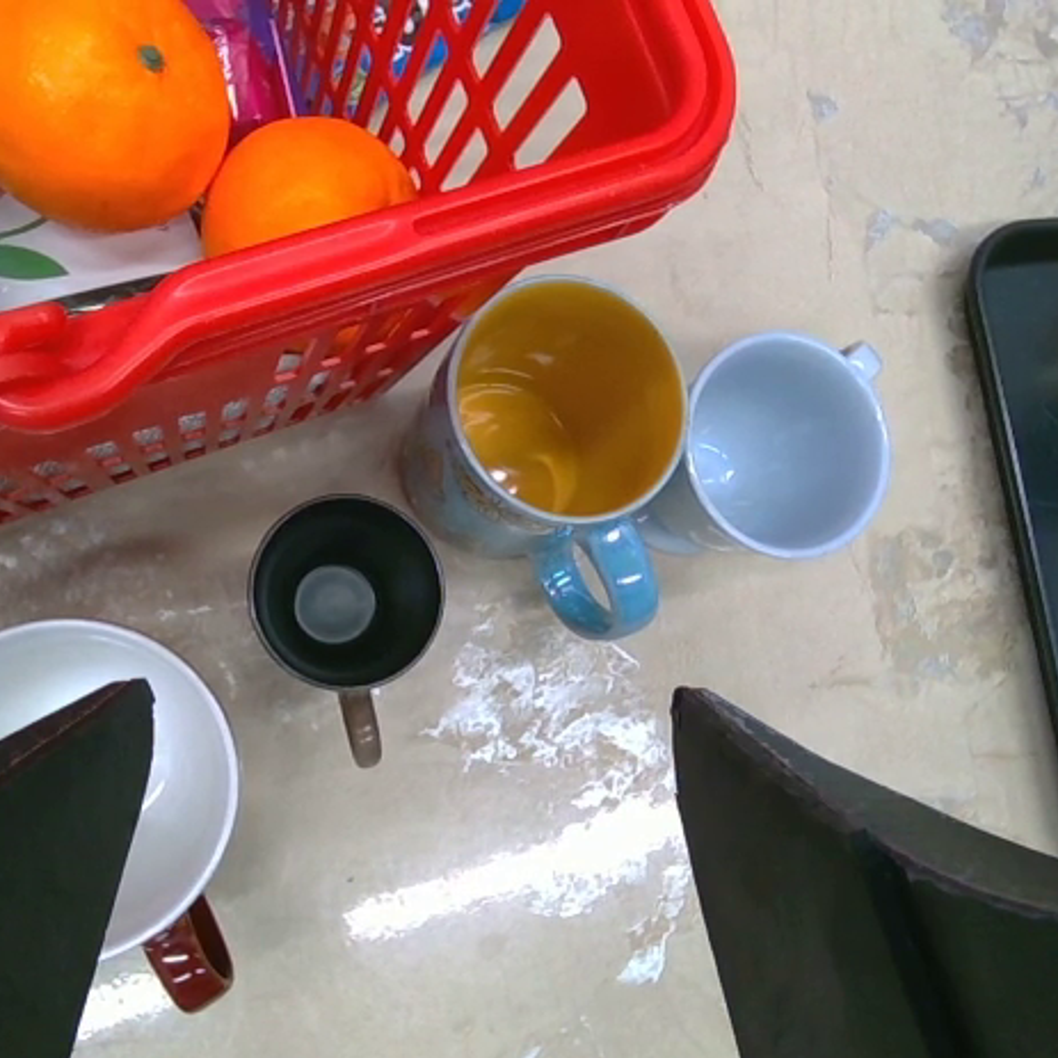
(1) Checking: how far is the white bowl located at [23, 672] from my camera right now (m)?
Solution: 0.309
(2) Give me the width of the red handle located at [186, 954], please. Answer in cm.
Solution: 2.4
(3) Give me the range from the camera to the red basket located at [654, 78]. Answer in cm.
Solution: 18.0
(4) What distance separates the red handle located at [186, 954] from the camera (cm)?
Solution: 29.8
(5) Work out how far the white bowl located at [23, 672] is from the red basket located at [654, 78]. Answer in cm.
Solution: 26.9
